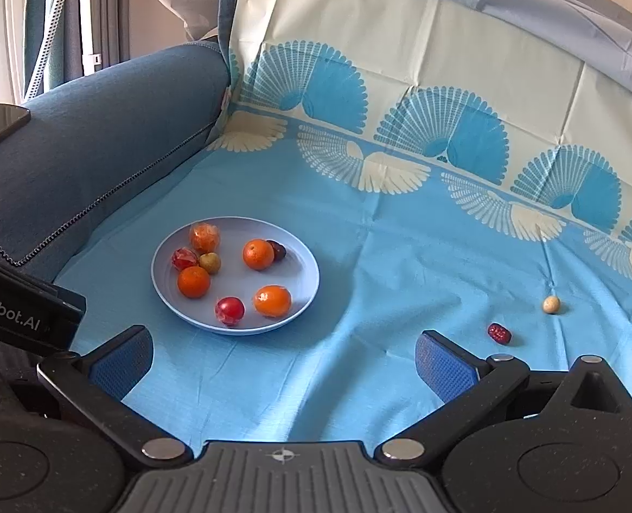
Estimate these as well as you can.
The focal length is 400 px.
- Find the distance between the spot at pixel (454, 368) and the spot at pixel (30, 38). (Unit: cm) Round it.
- Around 117 cm, point to point.
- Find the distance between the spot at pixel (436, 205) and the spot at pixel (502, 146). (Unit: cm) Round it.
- Around 20 cm, point to point.
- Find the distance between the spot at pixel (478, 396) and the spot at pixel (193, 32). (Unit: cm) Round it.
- Around 96 cm, point to point.
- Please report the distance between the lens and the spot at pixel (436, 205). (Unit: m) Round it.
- Approximately 0.70 m.
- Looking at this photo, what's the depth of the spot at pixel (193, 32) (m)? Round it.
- I'd estimate 0.80 m.
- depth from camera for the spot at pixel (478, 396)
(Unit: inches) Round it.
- About 3 in.
